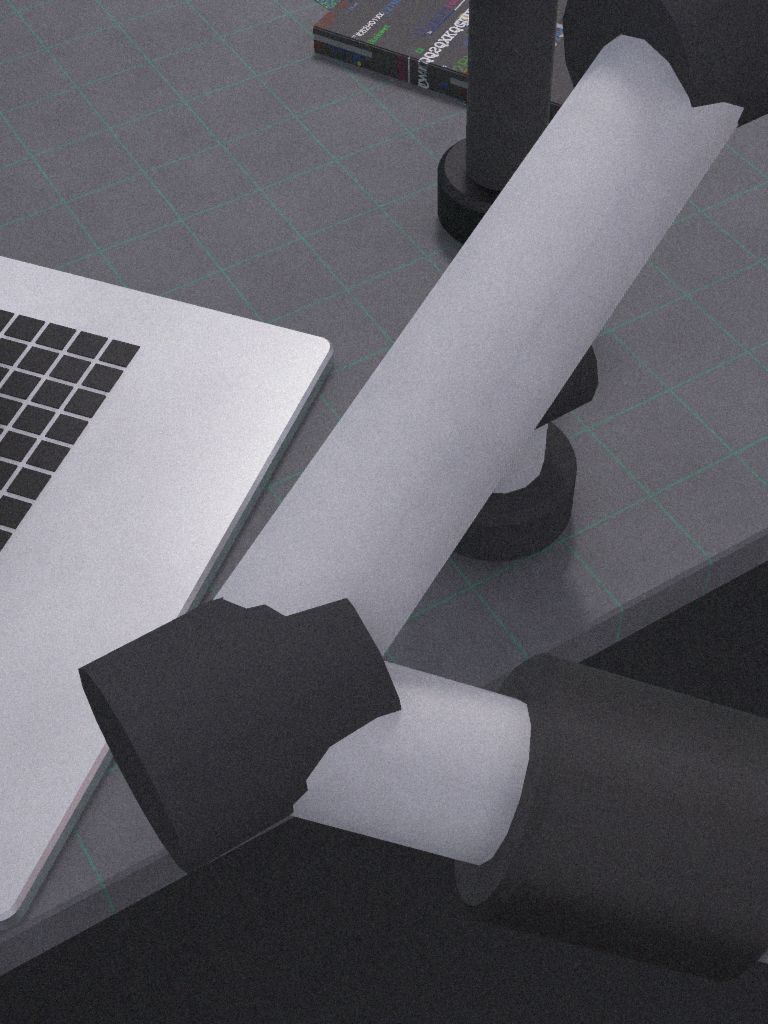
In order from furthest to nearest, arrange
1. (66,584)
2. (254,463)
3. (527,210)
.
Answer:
(254,463) → (66,584) → (527,210)

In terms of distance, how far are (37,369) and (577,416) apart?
0.922ft

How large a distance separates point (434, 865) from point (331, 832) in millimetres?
116

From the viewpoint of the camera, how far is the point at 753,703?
162.4 cm

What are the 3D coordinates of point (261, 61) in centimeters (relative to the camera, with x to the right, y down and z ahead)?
(-8.0, -29.5, 94.2)

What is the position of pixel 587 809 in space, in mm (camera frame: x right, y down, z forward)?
(49, 71, 345)

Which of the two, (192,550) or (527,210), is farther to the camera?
(192,550)

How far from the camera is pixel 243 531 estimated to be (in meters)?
0.696

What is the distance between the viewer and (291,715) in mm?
342

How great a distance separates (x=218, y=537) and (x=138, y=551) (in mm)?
38

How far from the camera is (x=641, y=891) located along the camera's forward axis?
0.350 metres

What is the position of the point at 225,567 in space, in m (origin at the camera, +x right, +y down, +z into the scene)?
(-0.075, 0.026, 0.682)

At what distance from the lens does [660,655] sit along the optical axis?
1668 millimetres

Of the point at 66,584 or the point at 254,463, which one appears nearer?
the point at 66,584

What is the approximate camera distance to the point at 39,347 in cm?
76.2

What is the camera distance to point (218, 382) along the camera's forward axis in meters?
0.742

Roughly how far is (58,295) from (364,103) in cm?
25.0

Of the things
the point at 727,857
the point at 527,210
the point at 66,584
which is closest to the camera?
the point at 727,857

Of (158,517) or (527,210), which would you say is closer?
(527,210)

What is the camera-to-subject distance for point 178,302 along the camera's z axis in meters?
0.781

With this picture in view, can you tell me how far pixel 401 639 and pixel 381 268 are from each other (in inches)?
9.91

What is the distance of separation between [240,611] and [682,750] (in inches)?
4.52

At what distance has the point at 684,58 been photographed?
38.3 cm
